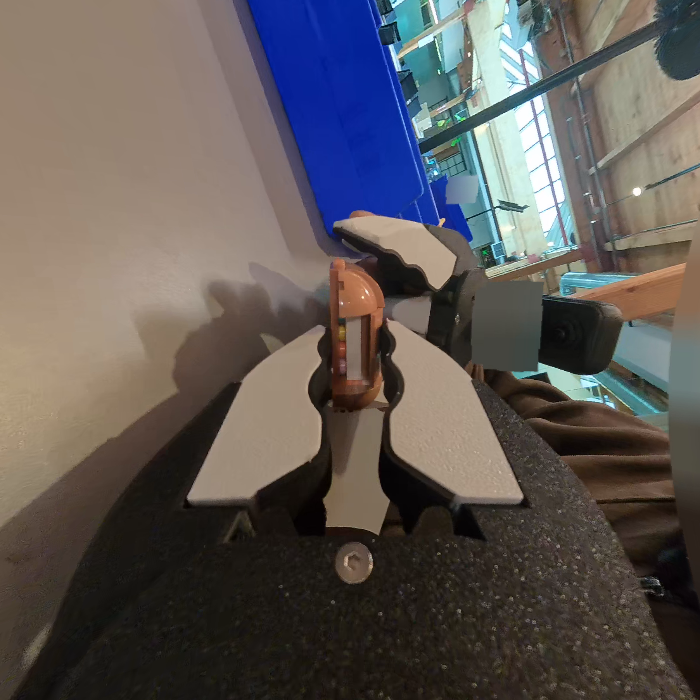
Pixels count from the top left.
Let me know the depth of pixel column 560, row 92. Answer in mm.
4624
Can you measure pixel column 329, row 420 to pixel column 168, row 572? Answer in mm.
178
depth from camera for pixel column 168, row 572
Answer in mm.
53
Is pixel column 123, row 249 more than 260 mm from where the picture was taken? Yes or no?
No.
